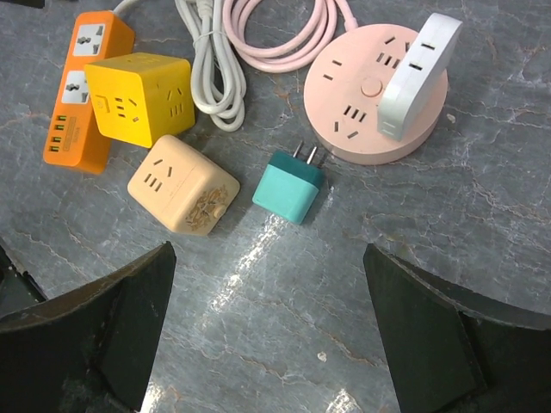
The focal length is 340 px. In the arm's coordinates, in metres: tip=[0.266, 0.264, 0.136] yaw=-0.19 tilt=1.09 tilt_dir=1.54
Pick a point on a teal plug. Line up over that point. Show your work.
Teal plug: at (289, 185)
Where the gripper would land: (315, 263)
Offset right in the image ≈ -0.013 m
Offset up in the image ≈ 0.058 m
Image right, in the arm's axes = (cos(yaw), sin(yaw)) = (cos(-0.19), sin(-0.19)) = (0.982, -0.189)
Image up, in the arm's axes = (-sin(yaw), cos(yaw)) = (0.189, 0.982)
Move = offset right × image right + offset up × image up = -0.013 × (0.982, -0.189) + 0.058 × (0.189, 0.982) = (-0.002, 0.059) m
Goal = tip + move = (0.266, 0.264) + (-0.002, 0.059) = (0.264, 0.323) m
Distance to move = √((-0.002)² + 0.059²) = 0.059 m
Lined up already (within 0.02 m)? 0.059 ≥ 0.02, so no
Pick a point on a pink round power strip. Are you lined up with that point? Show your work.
Pink round power strip: at (349, 77)
Where the gripper would land: (315, 263)
Offset right in the image ≈ 0.034 m
Offset up in the image ≈ 0.135 m
Image right, in the arm's axes = (cos(yaw), sin(yaw)) = (cos(-0.19), sin(-0.19)) = (0.982, -0.189)
Image up, in the arm's axes = (-sin(yaw), cos(yaw)) = (0.189, 0.982)
Move = offset right × image right + offset up × image up = 0.034 × (0.982, -0.189) + 0.135 × (0.189, 0.982) = (0.059, 0.126) m
Goal = tip + move = (0.266, 0.264) + (0.059, 0.126) = (0.325, 0.390) m
Distance to move = √(0.059² + 0.126²) = 0.139 m
Lined up (within 0.02 m)? 0.139 ≥ 0.02, so no
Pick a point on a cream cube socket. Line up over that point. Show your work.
Cream cube socket: at (182, 188)
Where the gripper would land: (315, 263)
Offset right in the image ≈ -0.085 m
Offset up in the image ≈ 0.053 m
Image right, in the arm's axes = (cos(yaw), sin(yaw)) = (cos(-0.19), sin(-0.19)) = (0.982, -0.189)
Image up, in the arm's axes = (-sin(yaw), cos(yaw)) = (0.189, 0.982)
Move = offset right × image right + offset up × image up = -0.085 × (0.982, -0.189) + 0.053 × (0.189, 0.982) = (-0.073, 0.068) m
Goal = tip + move = (0.266, 0.264) + (-0.073, 0.068) = (0.193, 0.332) m
Distance to move = √((-0.073)² + 0.068²) = 0.100 m
Lined up already (within 0.02 m)? 0.100 ≥ 0.02, so no
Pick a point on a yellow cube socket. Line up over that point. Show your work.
Yellow cube socket: at (142, 102)
Where the gripper would land: (315, 263)
Offset right in the image ≈ -0.114 m
Offset up in the image ≈ 0.119 m
Image right, in the arm's axes = (cos(yaw), sin(yaw)) = (cos(-0.19), sin(-0.19)) = (0.982, -0.189)
Image up, in the arm's axes = (-sin(yaw), cos(yaw)) = (0.189, 0.982)
Move = offset right × image right + offset up × image up = -0.114 × (0.982, -0.189) + 0.119 × (0.189, 0.982) = (-0.089, 0.138) m
Goal = tip + move = (0.266, 0.264) + (-0.089, 0.138) = (0.177, 0.402) m
Distance to move = √((-0.089)² + 0.138²) = 0.164 m
Lined up already (within 0.02 m)? 0.164 ≥ 0.02, so no
